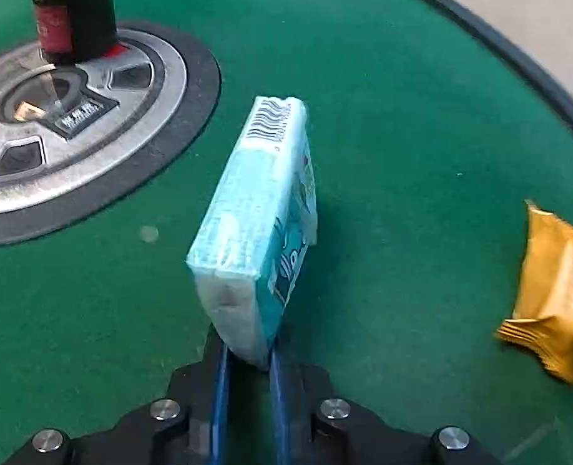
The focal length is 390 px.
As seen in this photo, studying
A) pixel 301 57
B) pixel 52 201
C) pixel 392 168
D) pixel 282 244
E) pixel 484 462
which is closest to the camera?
pixel 484 462

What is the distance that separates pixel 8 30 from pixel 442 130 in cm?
39.0

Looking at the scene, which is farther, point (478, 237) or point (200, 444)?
point (478, 237)

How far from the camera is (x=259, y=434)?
112 mm

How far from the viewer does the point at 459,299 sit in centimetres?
15.1

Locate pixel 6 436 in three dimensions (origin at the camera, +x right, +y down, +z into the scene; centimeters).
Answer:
(-9.7, 7.3, 9.4)

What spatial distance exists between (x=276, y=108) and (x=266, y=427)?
4.08 inches

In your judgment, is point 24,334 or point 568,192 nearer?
point 24,334

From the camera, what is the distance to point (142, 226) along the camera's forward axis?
0.153 metres

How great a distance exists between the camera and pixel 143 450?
0.062 meters

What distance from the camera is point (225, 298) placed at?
3.46 inches

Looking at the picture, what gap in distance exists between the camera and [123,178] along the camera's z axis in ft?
0.545

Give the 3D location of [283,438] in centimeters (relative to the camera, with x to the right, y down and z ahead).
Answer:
(0.0, 4.5, 7.6)

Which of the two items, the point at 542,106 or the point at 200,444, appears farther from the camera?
the point at 542,106

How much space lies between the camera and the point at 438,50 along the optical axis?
0.974 ft

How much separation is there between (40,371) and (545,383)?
205 millimetres

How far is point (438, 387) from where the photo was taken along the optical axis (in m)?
0.128

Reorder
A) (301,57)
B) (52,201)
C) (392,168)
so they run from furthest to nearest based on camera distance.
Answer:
1. (301,57)
2. (392,168)
3. (52,201)

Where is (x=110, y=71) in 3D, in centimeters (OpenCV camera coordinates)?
(-11.3, -10.6, 21.7)

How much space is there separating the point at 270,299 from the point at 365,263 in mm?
70

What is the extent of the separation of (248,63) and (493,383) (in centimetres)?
23.0

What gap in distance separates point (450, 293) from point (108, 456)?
141 millimetres

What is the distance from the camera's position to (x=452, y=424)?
12.0 centimetres
